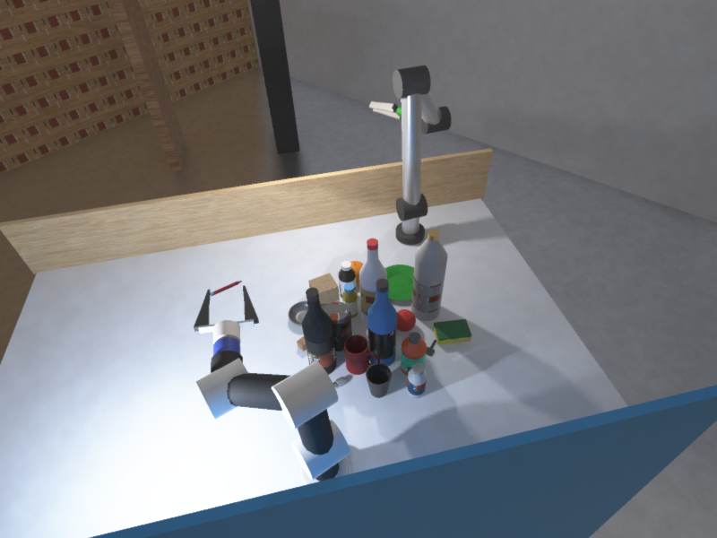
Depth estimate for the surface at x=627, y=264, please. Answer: I'd say 256.2 cm.
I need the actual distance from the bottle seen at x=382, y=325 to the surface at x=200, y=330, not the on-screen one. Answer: They're about 43.0 cm apart.
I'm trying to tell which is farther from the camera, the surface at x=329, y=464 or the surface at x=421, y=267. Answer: the surface at x=421, y=267
